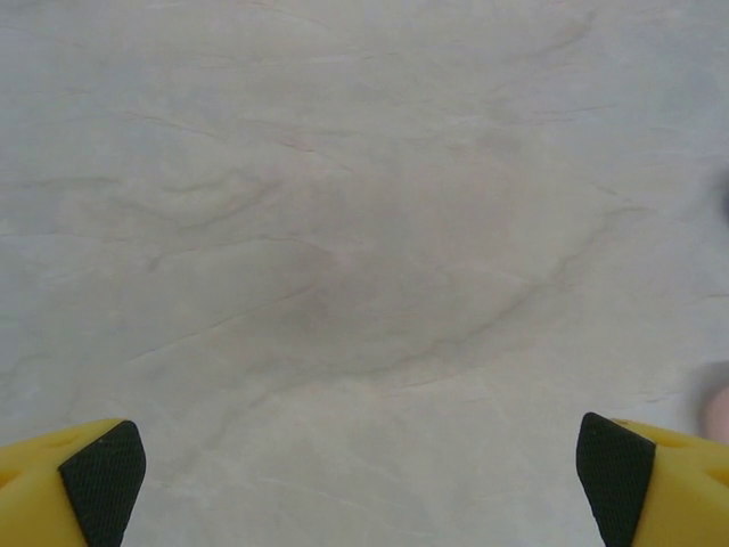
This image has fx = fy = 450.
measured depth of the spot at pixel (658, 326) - 22.7 cm
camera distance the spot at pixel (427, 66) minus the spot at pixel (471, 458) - 8.2 cm
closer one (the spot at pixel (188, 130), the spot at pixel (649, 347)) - the spot at pixel (649, 347)
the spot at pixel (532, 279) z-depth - 23.8 cm
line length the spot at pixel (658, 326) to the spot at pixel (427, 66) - 20.6 cm
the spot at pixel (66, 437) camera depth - 8.6 cm
